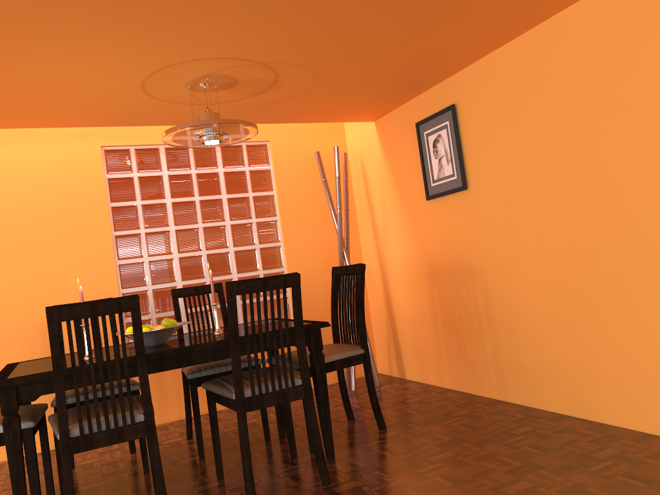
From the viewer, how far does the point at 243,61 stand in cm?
242

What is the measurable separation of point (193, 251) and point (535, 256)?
208 centimetres

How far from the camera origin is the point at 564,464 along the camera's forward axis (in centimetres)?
202

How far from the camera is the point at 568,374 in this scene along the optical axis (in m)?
2.53

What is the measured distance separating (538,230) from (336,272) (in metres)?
1.01

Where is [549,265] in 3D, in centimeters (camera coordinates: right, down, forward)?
(98, 8, 256)

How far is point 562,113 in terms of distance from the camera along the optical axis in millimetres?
2403

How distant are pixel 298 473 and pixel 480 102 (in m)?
1.93

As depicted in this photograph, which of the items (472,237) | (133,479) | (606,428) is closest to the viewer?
(606,428)

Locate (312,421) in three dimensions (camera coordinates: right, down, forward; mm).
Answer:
(-64, 655, 2154)

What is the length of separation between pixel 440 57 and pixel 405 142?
0.82m

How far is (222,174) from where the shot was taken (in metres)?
3.78

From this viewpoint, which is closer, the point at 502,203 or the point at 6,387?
the point at 6,387

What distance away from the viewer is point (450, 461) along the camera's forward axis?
220 cm

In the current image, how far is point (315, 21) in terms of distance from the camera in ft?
6.98

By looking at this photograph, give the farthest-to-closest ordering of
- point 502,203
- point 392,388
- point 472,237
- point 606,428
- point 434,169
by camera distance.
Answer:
point 392,388 → point 434,169 → point 472,237 → point 502,203 → point 606,428

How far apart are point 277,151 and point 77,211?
1.34 meters

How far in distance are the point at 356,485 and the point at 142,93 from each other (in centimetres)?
193

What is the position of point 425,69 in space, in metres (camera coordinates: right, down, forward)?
(0.48, -0.89, 2.86)

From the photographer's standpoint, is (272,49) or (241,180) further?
(241,180)

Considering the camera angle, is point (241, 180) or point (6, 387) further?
point (241, 180)

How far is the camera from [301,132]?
4.02 m

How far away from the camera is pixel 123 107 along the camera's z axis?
280 centimetres
